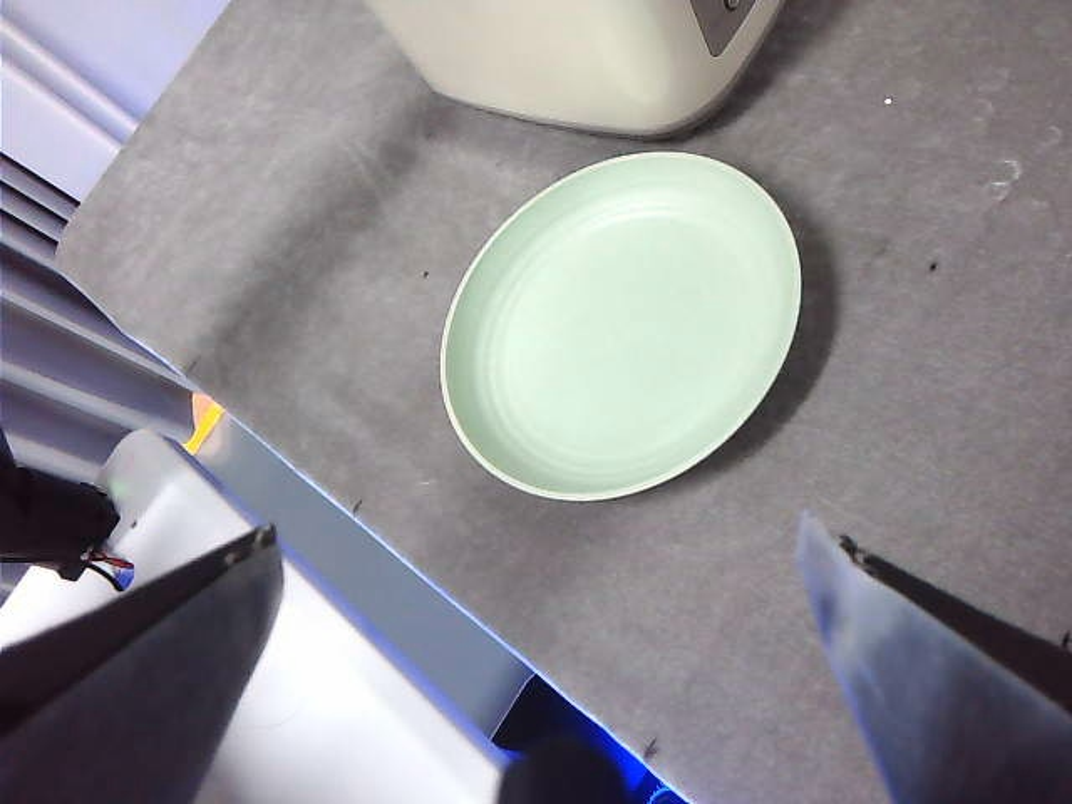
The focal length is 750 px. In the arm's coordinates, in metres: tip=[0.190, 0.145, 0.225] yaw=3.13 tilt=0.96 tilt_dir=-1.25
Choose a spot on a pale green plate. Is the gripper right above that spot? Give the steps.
Pale green plate: at (623, 317)
Going straight down, the gripper lands at: (763, 704)
Error right in the picture ≈ -0.044 m
Error up in the picture ≈ 0.192 m
Picture right, in the arm's axes = (cos(yaw), sin(yaw)) = (cos(3.13), sin(3.13)) = (-1.000, 0.012)
Picture up, in the arm's axes = (-sin(yaw), cos(yaw)) = (-0.012, -1.000)
Move = error right × picture right + error up × picture up = -0.044 × (-1.000, 0.012) + 0.192 × (-0.012, -1.000) = (0.042, -0.193) m
New position = tip + move = (0.190, 0.145) + (0.042, -0.193) = (0.232, -0.048) m
Length of the move = √(0.042² + (-0.193)²) = 0.198 m
Lined up (within 0.02 m)? 0.198 ≥ 0.02, so no
